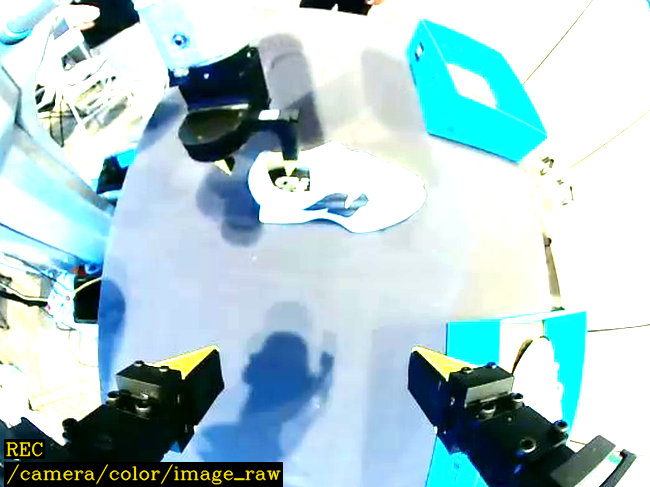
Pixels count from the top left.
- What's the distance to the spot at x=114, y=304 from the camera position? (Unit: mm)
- The distance from the camera to the spot at x=114, y=304 comes out to 355 mm.
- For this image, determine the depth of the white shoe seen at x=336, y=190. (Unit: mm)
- The white shoe seen at x=336, y=190 is at a depth of 363 mm.
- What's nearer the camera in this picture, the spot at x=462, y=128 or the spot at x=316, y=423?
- Of the spot at x=462, y=128 and the spot at x=316, y=423, the lower depth value goes to the spot at x=316, y=423.
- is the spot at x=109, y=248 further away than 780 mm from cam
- no
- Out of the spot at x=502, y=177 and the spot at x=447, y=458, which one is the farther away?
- Between the spot at x=502, y=177 and the spot at x=447, y=458, the one lying at greater depth is the spot at x=502, y=177.
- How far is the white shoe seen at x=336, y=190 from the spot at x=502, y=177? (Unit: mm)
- Measured in 3D, the distance from the white shoe seen at x=336, y=190 to the spot at x=502, y=177 is 472 mm.
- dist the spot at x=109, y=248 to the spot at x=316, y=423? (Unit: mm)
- The distance from the spot at x=109, y=248 to the spot at x=316, y=423 is 490 mm.
